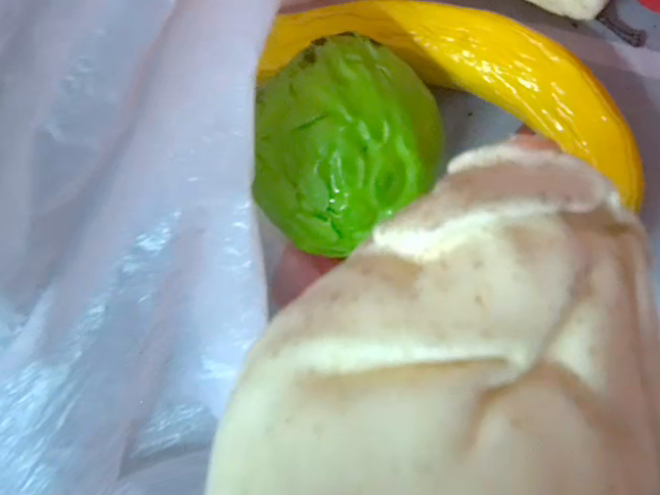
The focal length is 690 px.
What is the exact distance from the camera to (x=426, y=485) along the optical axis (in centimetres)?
7.5

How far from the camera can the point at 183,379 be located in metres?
0.195

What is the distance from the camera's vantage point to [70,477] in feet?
0.596

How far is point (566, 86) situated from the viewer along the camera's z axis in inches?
8.79

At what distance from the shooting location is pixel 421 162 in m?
0.216

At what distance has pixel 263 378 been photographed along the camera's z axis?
8.6 centimetres

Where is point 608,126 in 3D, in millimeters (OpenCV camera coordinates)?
(94, -38, 218)

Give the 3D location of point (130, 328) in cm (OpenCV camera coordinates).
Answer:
(-4.6, 1.7, 17.9)

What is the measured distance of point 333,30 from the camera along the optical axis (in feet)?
0.832

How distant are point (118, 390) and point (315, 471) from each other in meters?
0.115

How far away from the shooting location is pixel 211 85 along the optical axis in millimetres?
170

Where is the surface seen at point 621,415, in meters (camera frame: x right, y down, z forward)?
(0.034, 0.018, 0.079)

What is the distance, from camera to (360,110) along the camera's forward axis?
0.210m
